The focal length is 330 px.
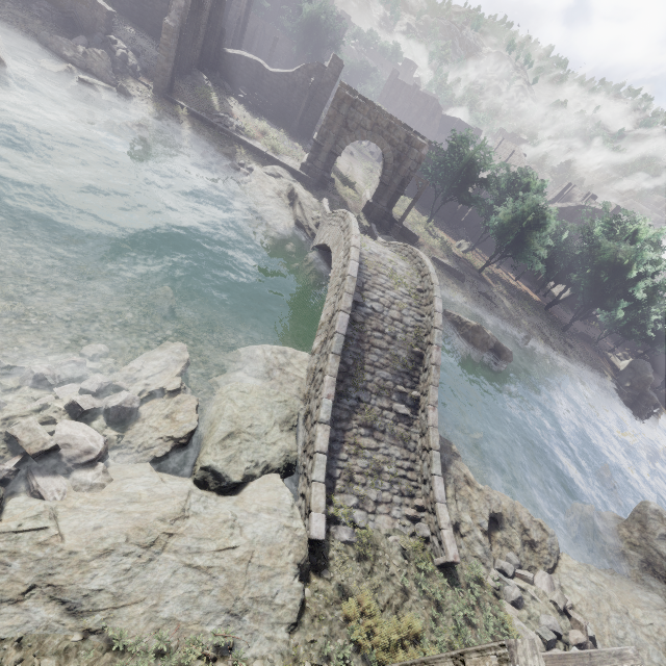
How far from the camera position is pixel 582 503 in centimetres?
1606

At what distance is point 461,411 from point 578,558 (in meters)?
7.52

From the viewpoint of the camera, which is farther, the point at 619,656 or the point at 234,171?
the point at 234,171

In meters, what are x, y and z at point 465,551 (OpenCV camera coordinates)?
(3.87, 6.36, 9.71)

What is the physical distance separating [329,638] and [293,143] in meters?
32.0

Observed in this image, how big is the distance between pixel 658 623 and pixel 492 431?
846 cm

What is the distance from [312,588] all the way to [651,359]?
7581cm

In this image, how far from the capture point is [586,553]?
14.8 m

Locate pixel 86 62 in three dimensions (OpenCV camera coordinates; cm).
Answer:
(-1378, -1512, 1864)

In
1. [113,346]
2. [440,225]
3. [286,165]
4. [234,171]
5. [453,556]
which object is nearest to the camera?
[453,556]

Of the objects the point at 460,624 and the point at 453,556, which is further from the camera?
the point at 453,556

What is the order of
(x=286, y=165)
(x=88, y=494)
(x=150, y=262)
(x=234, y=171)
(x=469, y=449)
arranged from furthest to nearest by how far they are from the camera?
1. (x=286, y=165)
2. (x=234, y=171)
3. (x=469, y=449)
4. (x=150, y=262)
5. (x=88, y=494)

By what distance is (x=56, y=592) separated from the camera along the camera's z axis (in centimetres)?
480

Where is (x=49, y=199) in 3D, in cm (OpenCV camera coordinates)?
(-1108, -523, 1302)

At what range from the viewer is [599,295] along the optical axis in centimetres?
3534

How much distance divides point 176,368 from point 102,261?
6.22 m

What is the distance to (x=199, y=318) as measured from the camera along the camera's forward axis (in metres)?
12.3

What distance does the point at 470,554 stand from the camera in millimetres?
9695

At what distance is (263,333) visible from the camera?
44.7ft

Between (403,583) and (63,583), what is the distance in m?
6.30

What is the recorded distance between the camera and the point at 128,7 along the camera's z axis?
26.6 metres

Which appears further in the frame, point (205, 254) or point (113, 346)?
point (205, 254)

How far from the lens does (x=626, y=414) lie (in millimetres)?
35438
